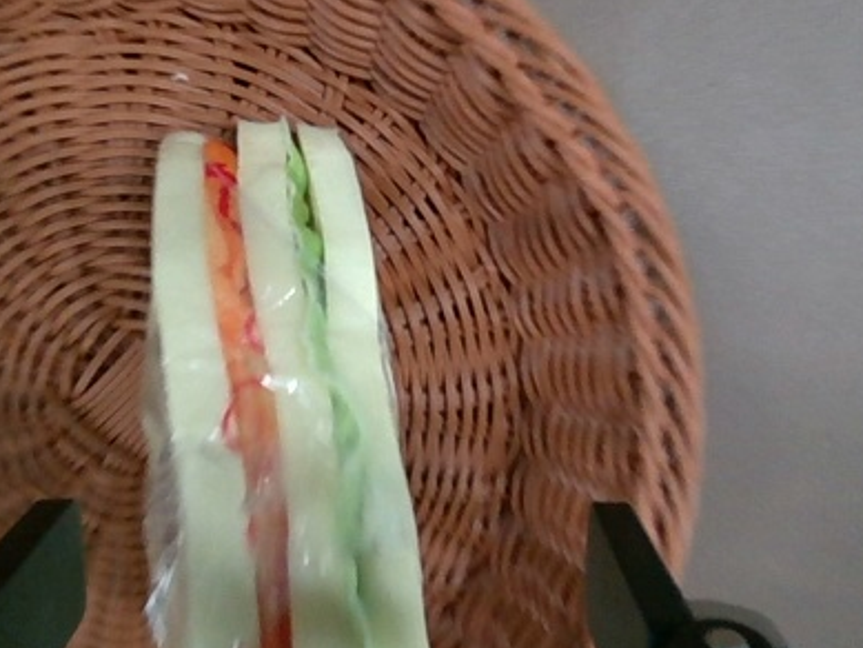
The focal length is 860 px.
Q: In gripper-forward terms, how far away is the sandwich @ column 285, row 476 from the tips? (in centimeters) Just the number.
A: 2.3
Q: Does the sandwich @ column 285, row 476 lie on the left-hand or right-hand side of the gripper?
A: left
